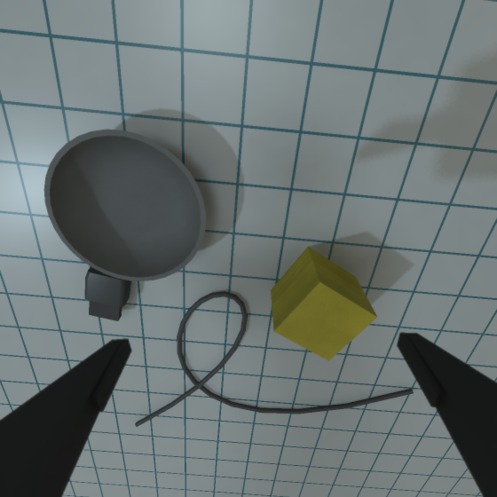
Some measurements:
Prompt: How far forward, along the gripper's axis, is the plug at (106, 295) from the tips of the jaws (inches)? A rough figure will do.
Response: Approximately 4 in.

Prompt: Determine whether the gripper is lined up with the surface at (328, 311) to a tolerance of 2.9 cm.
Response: No.

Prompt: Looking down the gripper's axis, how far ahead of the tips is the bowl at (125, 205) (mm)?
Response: I'd say 116 mm.

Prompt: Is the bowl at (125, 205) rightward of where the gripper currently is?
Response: No.

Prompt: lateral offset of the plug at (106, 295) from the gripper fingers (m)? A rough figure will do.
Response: It's 0.11 m to the left.

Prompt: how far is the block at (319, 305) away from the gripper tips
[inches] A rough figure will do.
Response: roughly 4 in

